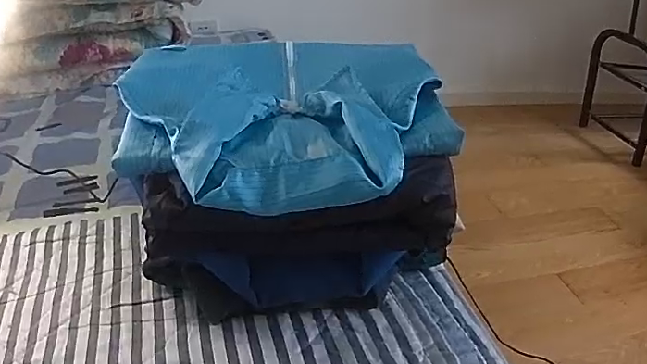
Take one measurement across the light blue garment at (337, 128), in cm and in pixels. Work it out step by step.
Actual span ≈ 30.5 cm
Edges: (125, 128), (458, 128)
Span in pixels = 458 - 125 = 333 px
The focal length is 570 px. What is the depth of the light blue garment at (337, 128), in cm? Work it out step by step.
Depth = focal length × actual span / span in pixels = 570 × 30.5 / 333 = 52.2 cm
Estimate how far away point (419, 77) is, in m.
0.544
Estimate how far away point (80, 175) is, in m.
0.830
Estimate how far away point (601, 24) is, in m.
1.972
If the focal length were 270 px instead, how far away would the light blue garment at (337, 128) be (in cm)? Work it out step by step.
Depth = focal length × actual span / span in pixels = 270 × 30.5 / 333 = 24.7 cm
